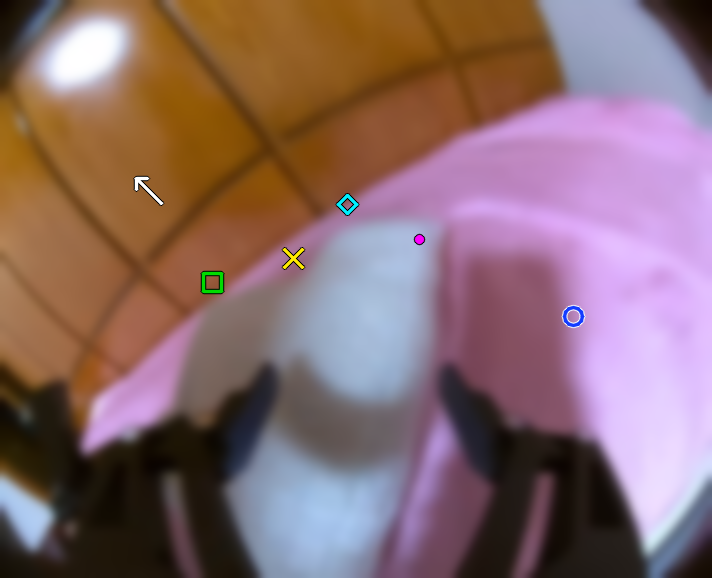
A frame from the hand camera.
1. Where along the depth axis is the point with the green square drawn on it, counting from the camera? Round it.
57cm
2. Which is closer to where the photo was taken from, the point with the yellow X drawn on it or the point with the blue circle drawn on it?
the point with the blue circle drawn on it
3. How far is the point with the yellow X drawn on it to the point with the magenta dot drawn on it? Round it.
33cm
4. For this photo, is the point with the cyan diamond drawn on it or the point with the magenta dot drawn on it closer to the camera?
the point with the magenta dot drawn on it
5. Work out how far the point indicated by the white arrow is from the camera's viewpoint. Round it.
37cm
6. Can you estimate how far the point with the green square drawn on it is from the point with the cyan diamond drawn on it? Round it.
35cm
